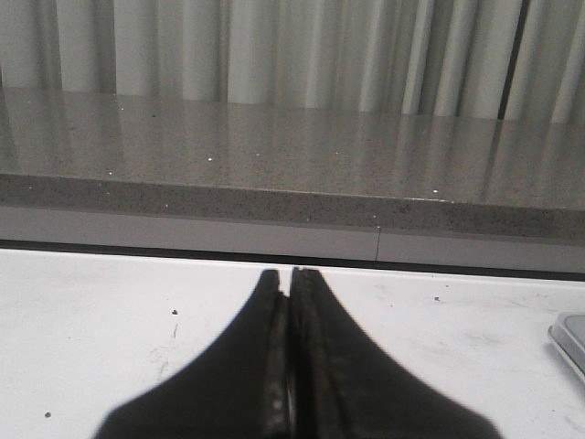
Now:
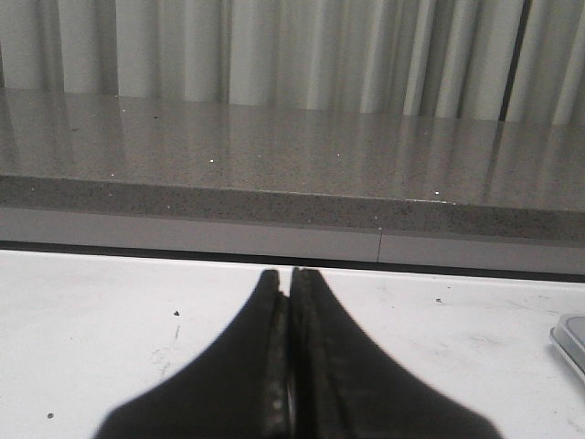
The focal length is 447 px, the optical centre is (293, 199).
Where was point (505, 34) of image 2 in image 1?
[503, 32]
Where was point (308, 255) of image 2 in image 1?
[307, 254]
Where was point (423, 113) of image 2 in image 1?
[422, 112]
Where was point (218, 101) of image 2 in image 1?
[217, 99]
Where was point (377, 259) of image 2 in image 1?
[376, 257]
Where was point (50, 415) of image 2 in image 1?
[48, 414]
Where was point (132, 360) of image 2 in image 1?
[130, 359]
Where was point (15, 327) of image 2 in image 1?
[12, 326]
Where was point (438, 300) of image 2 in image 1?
[436, 299]
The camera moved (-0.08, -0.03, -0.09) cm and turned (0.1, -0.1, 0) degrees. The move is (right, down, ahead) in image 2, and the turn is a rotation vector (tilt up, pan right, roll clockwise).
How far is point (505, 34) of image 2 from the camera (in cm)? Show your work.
Match in image 1: (503, 32)
Lens distortion: small
Without the rotation = (503, 32) rotated by (-0.1, 0.1, 0) degrees = (504, 33)
Parallax in x = 504 − 505 = -1 px, too small to triangulate
Depth ≈ 105.2 cm
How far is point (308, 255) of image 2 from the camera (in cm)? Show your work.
Match in image 1: (307, 254)
Lens distortion: small
Without the rotation = (307, 254) rotated by (-0.1, 0.1, 0) degrees = (308, 255)
Parallax in x = 308 − 308 = 0 px, too small to triangulate
Depth ≈ 55.9 cm
